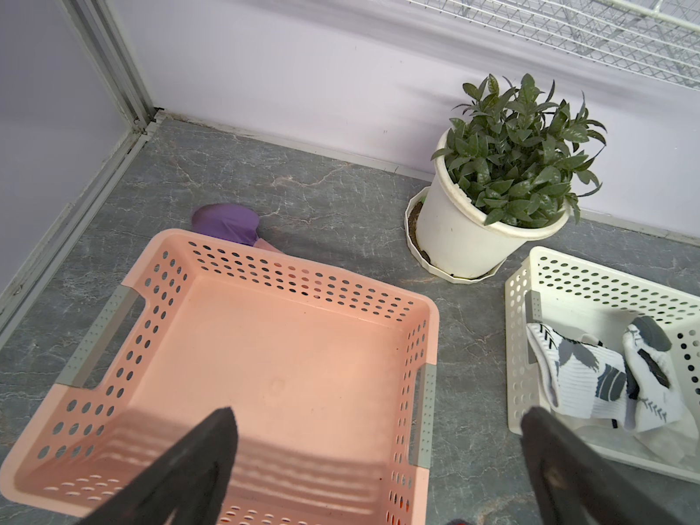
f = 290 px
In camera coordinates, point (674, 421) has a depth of 34.4 centimeters.
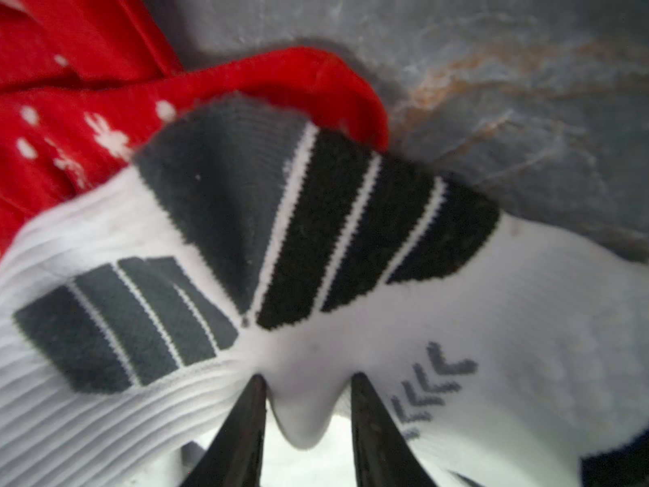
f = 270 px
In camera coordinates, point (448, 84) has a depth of 6.4 centimeters.
